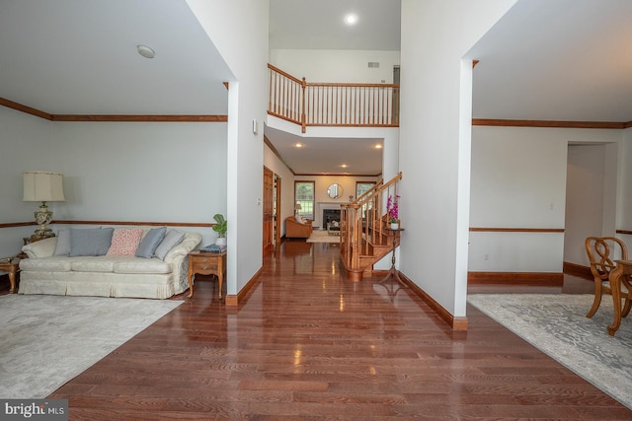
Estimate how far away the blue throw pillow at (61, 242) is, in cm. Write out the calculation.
Edge pixels: (66, 228), (61, 255)
True size ≈ 40.9 cm
Apparent size = √((66 - 61)² + (255 - 228)²) = 27 px
Focal length ≈ 250 px
Distance = focal length · true size / apparent size = 250 · 40.9 / 27 = 378.7 cm
